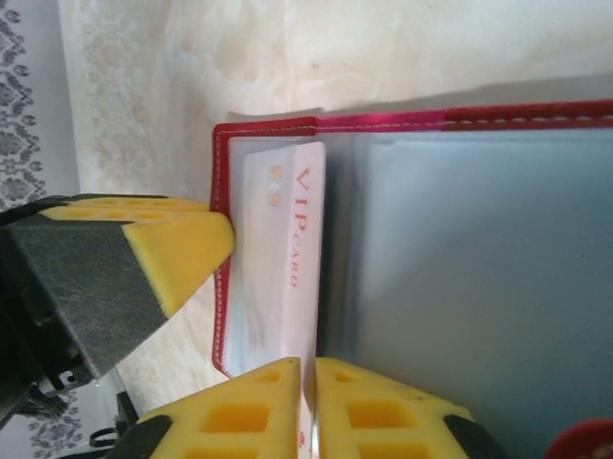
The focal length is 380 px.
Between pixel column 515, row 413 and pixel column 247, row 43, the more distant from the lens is pixel column 247, row 43.
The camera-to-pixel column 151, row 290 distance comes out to 12.5cm.
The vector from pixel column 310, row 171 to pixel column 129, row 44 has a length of 20.9cm.
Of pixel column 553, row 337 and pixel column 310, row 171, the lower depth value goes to pixel column 553, row 337.
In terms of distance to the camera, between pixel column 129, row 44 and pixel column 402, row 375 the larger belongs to pixel column 129, row 44.
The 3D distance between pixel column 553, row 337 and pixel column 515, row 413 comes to 1.8cm.
